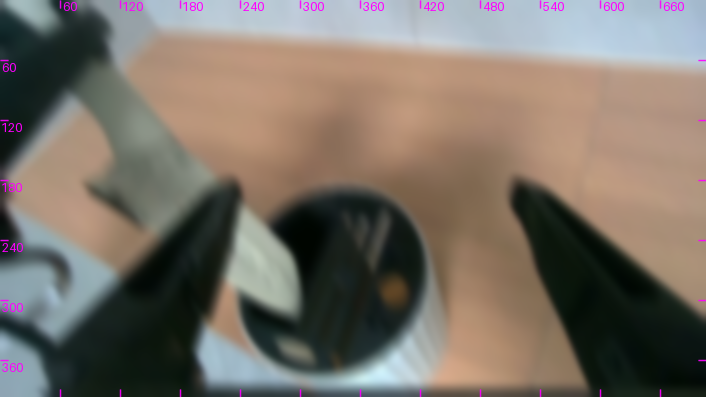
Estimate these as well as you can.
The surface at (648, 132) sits 465 millimetres from the camera.
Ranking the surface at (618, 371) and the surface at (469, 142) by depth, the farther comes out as the surface at (469, 142).
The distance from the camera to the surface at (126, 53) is 962 millimetres.
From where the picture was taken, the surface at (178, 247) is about 90 millimetres away.
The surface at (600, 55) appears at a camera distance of 536 millimetres.
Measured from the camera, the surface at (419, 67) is 663 millimetres away.
